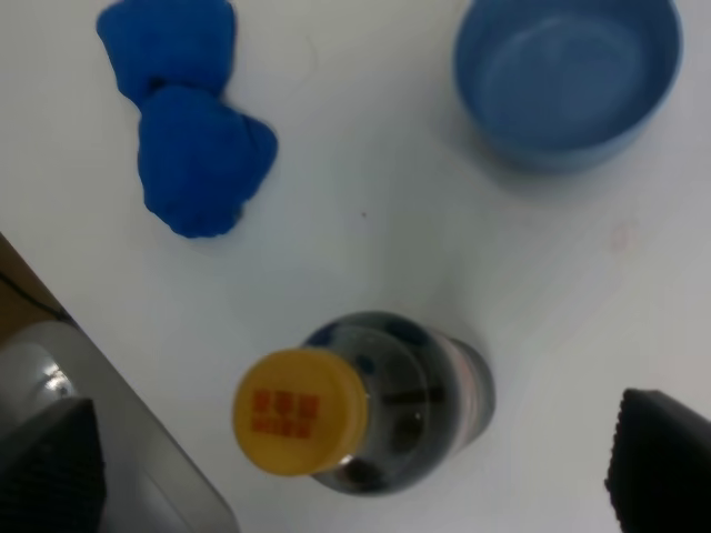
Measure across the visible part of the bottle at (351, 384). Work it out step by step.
Actual size ≈ 5.7 cm
Endpoints: (322, 328), (406, 487)
Size in pixels = √((406 - 322)² + (487 - 328)²) = 180 px
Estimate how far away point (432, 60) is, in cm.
43.0
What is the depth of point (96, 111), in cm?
48.4
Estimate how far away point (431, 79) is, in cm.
42.8
